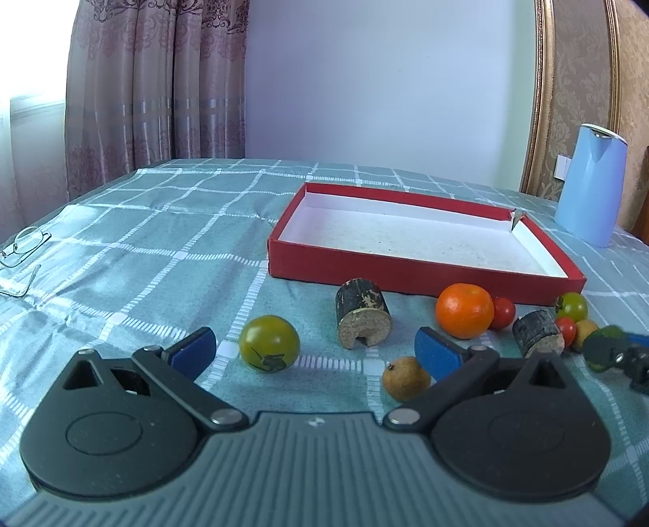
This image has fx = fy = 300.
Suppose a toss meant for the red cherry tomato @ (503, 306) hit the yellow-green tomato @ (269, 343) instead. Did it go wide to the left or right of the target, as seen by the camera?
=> left
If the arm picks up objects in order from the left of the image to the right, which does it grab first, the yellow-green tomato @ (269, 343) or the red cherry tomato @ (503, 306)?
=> the yellow-green tomato
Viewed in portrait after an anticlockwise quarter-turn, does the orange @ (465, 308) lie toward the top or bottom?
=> top
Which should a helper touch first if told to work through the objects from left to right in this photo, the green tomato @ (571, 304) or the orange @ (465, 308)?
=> the orange
